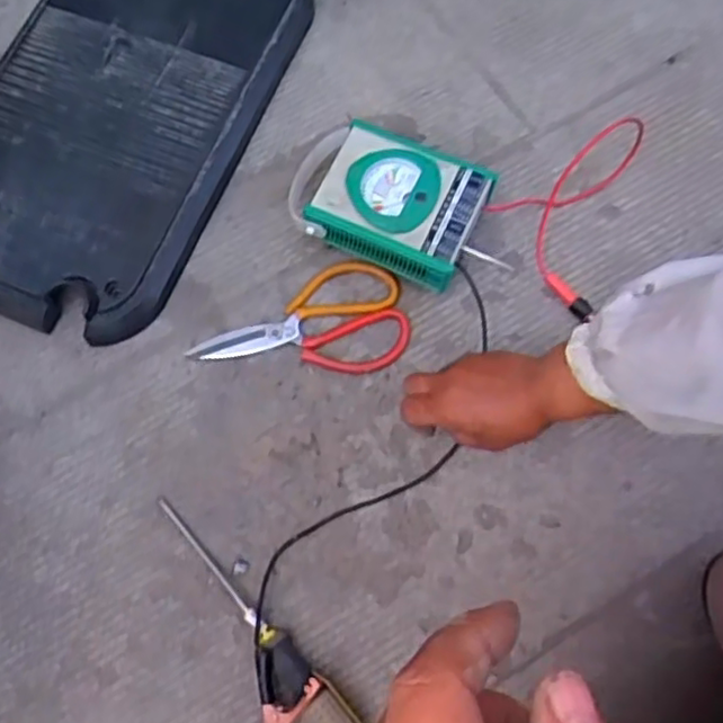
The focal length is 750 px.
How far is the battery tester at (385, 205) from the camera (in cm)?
71.3
